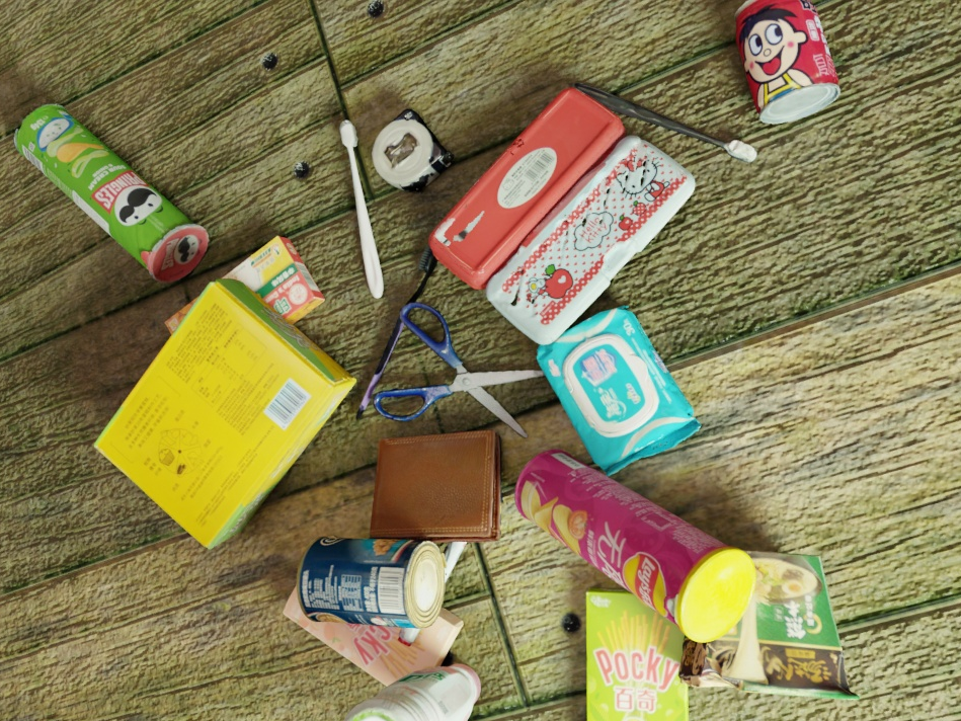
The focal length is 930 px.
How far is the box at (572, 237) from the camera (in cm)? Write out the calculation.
Edges: (650, 143), (498, 311)
Real span across the view ≈ 20.0 cm
Span in the image = √((650 − 498)² + (311 − 143)²) = 227 px
Distance from the camera = focal length × real span ÷ span in the image = 930 × 20.0 ÷ 227 = 81.9 cm
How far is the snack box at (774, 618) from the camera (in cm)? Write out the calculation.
Edges: (682, 650), (842, 650)
Real span across the view ≈ 12.4 cm
Span in the image = 842 − 682 = 160 px
Distance from the camera = focal length × real span ÷ span in the image = 930 × 12.4 ÷ 160 = 72.1 cm
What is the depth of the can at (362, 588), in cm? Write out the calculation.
Edges: (297, 577), (445, 586)
Real span across the view ≈ 12.9 cm
Span in the image = √((445 − 297)² + (586 − 577)²) = 148 px
Distance from the camera = focal length × real span ÷ span in the image = 930 × 12.9 ÷ 148 = 81.1 cm
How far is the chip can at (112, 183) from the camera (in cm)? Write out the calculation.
Edges: (24, 120), (196, 267)
Real span across the view ≈ 23.8 cm
Span in the image = √((196 − 24)² + (267 − 120)²) = 226 px
Distance from the camera = focal length × real span ÷ span in the image = 930 × 23.8 ÷ 226 = 97.9 cm
